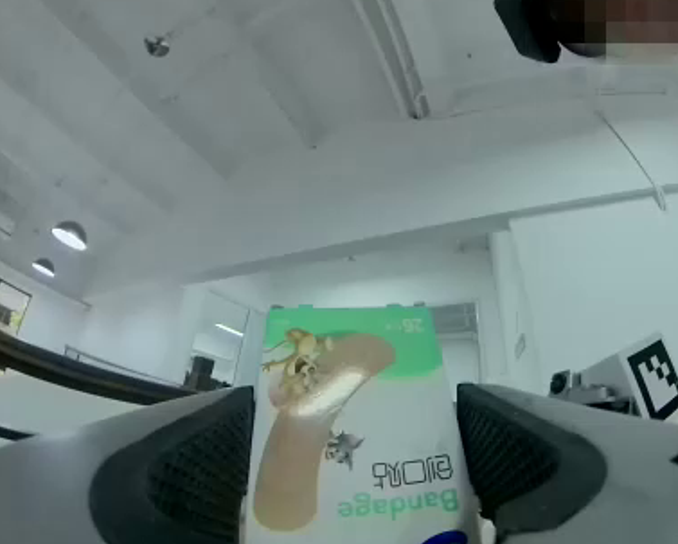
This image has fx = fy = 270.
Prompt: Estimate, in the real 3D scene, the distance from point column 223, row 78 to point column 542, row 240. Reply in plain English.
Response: The actual distance between point column 223, row 78 and point column 542, row 240 is close to 3.6 m.

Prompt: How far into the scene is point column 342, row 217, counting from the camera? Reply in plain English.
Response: Point column 342, row 217 has a depth from the camera of 2.5 m.

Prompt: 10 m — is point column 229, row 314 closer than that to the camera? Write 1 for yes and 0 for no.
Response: 1

